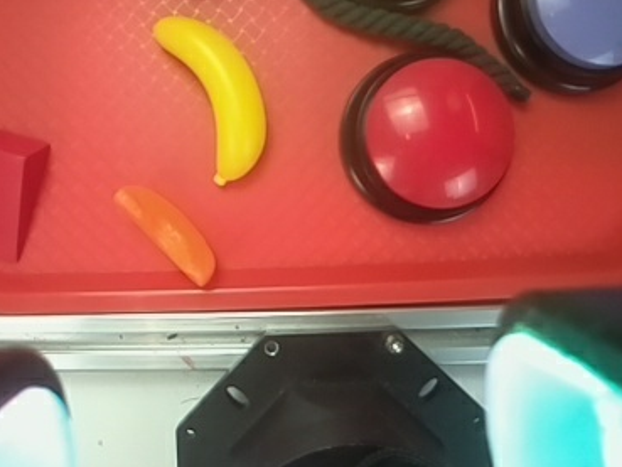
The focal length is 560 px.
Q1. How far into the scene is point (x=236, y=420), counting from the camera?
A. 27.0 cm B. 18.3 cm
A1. A

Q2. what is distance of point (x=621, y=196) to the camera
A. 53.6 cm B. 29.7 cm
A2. B

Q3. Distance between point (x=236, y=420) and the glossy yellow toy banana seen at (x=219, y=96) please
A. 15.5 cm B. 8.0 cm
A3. A

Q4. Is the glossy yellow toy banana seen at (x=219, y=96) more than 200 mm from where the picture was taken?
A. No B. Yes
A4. B

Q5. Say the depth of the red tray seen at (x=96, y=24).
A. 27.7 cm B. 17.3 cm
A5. A

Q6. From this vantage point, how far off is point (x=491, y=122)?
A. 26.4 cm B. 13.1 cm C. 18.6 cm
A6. A

